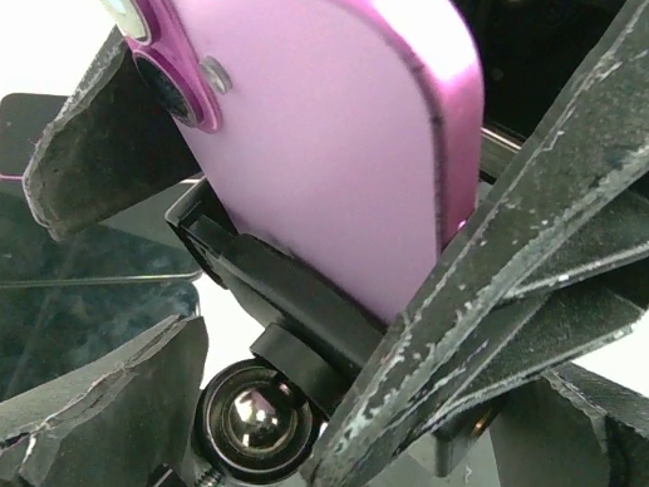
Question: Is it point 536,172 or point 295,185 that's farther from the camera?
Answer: That would be point 295,185.

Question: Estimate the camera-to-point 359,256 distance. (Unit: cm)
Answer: Somewhere near 9.6 cm.

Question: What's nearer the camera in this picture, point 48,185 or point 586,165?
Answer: Should be point 586,165.

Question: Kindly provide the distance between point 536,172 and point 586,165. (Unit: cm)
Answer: roughly 0.6 cm

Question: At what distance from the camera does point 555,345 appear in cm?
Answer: Depth: 9.8 cm.

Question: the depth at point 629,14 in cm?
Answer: The depth is 6.9 cm.

